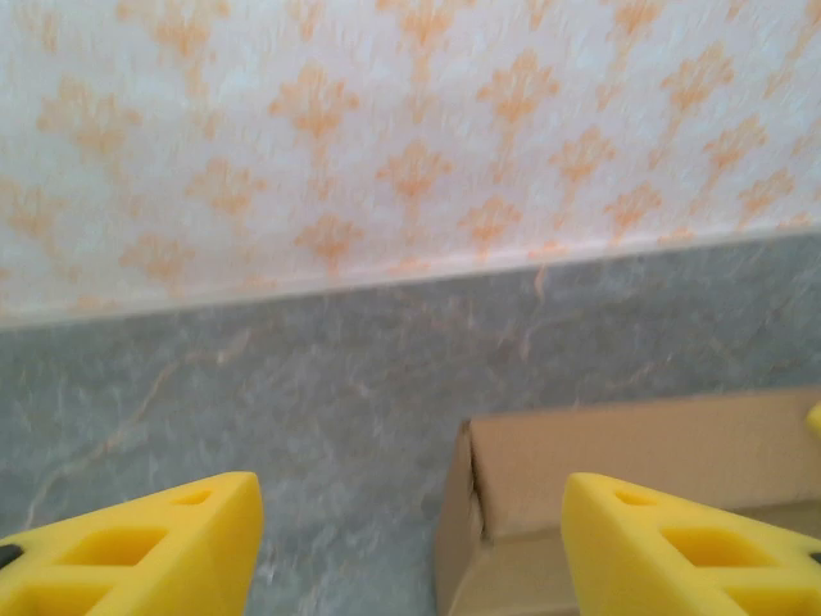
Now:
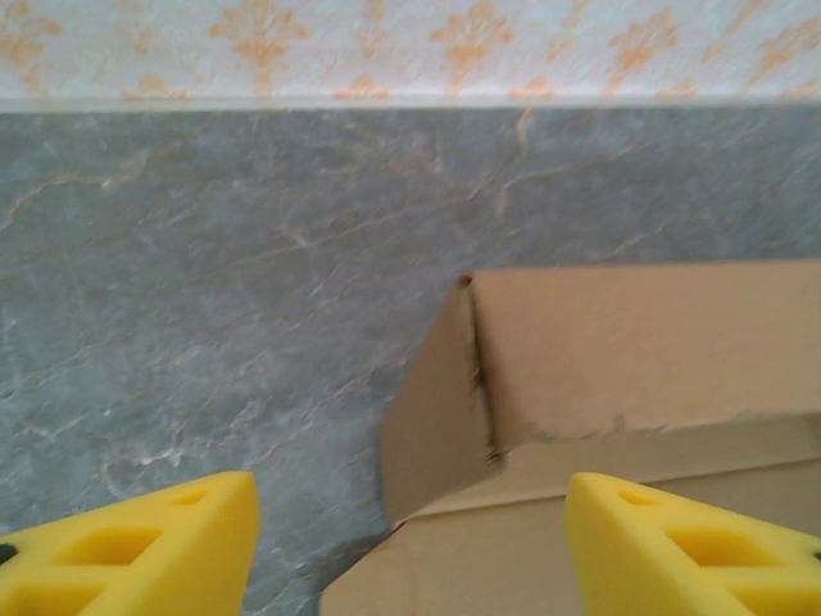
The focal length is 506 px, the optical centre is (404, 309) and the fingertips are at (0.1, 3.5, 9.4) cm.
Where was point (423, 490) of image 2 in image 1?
[452, 584]
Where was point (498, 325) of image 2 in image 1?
[487, 456]
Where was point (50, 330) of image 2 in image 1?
[181, 472]
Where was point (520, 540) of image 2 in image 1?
out of view
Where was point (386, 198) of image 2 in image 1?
[430, 351]
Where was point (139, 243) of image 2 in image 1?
[243, 400]
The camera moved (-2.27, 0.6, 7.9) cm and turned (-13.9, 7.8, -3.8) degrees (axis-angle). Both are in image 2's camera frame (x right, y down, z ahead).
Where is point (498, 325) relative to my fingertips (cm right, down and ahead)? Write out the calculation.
In image 1: (487, 456)
Lens distortion: small
Without the rotation = (487, 456) rotated by (13.9, -7.8, 3.8) degrees = (410, 331)
Shift in x = 410 - 498 = -88 px
Pixels from centre = 410 - 404 = 6 px
Depth = (focal length * move right - pixels from centre * move ahead) / shift = (506 * (-2.27) - 6 * 7.9) / (-88) = (-1148.62 - 47.4) / (-88) = -1196.02 / (-88) = 13.6 cm
Right of the camera = (x - centre x) * depth / focal length = (498 - 404) * 13.6 / 506 = 2.5 cm
Down from the camera = (y - centre y) * depth / focal length = (325 - 309) * 13.6 / 506 = 0.4 cm
Offset = (right, down, depth) - fingertips = (2.5, 0.4, 13.6) - (0.1, 3.5, 9.4) = (2.4, -3.1, 4.2) cm
Would the fingertips close on that exact spot? no
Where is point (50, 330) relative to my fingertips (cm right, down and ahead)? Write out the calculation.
In image 1: (181, 472)
Lens distortion: small
Without the rotation = (181, 472) rotated by (13.9, -7.8, 3.8) degrees = (99, 333)
Shift in x = 99 - 50 = 49 px
Pixels from centre = 99 - 404 = -305 px
Depth = (focal length * move right - pixels from centre * move ahead) / shift = (506 * (-2.27) - (-305) * 7.9) / 49 = (-1148.62 - (-2409.5)) / 49 = 1260.88 / 49 = 25.7 cm
Right of the camera ≈ -18.2 cm
Down from the camera ≈ 1.1 cm
Offset = (right, down, depth) - fingertips = (-18.2, 1.1, 25.7) - (0.1, 3.5, 9.4) = (-18.3, -2.4, 16.3) cm
Would the fingertips close on that exact spot? no
